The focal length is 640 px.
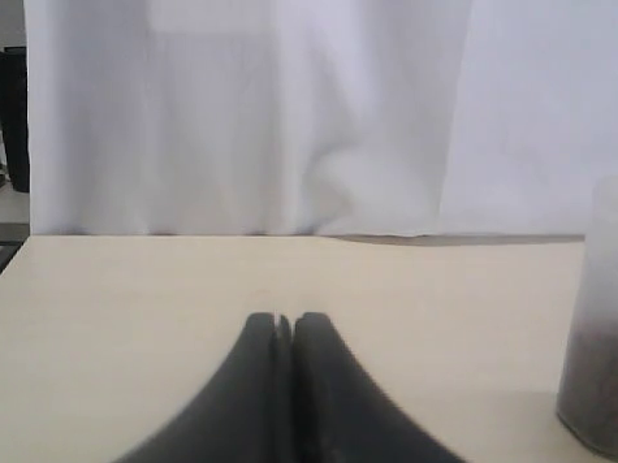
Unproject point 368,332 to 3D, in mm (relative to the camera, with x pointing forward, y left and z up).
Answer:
(518, -48, -81)

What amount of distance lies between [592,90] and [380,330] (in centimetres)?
33.6

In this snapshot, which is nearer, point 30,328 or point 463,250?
point 30,328

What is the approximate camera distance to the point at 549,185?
0.683 metres

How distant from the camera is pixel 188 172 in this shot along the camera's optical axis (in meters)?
0.636

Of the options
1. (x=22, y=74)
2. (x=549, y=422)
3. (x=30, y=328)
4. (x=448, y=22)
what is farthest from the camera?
(x=22, y=74)

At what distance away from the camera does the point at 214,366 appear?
46.8 cm

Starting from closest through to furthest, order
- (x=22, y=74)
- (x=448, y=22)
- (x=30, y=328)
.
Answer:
1. (x=30, y=328)
2. (x=448, y=22)
3. (x=22, y=74)

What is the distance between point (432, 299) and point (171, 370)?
23.8 centimetres

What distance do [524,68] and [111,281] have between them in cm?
43.9

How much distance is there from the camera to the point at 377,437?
7.5 centimetres

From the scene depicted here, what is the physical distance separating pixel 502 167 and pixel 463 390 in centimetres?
29.1

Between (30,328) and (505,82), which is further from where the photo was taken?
(505,82)

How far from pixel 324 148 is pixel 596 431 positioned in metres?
0.354

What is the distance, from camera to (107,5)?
56.0 centimetres

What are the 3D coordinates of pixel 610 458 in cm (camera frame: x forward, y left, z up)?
(40.1, -18.4, -13.8)

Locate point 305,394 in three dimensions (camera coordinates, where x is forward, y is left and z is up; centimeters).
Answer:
(9.2, 0.1, -2.3)

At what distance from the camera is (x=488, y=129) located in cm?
64.4

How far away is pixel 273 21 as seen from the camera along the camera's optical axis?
576mm

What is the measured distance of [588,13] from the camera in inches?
23.89

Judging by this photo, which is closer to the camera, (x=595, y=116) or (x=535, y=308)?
(x=535, y=308)

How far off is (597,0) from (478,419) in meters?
0.412

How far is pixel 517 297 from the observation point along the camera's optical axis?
58.0 cm
